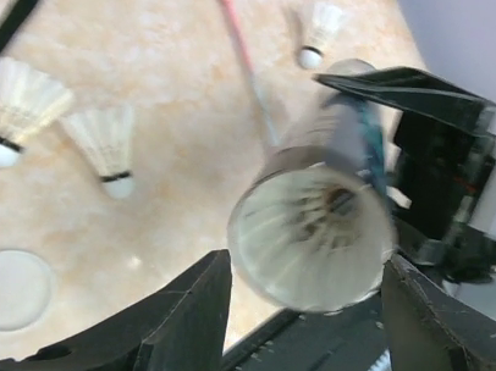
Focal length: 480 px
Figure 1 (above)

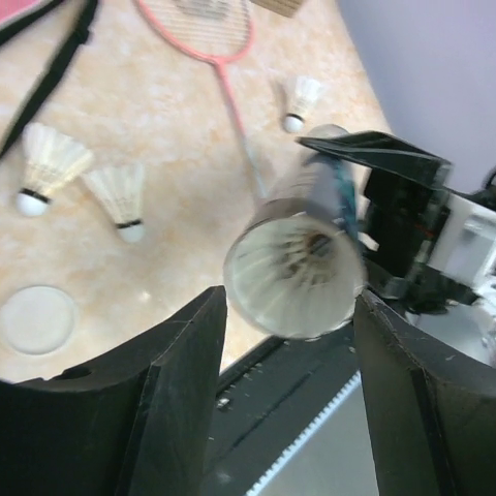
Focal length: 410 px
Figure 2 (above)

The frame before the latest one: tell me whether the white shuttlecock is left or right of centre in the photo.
Left.
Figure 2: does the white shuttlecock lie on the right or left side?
Left.
